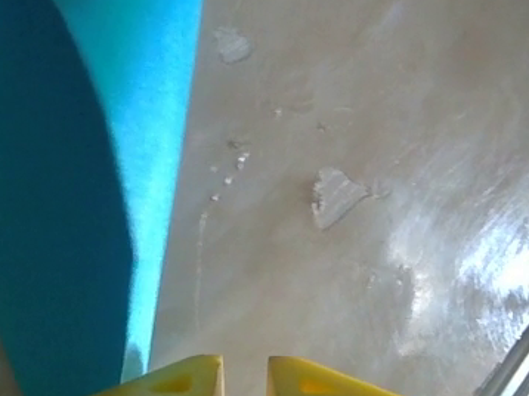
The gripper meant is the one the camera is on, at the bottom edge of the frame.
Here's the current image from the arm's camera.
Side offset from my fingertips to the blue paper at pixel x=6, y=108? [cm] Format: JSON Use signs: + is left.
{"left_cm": 3.3}
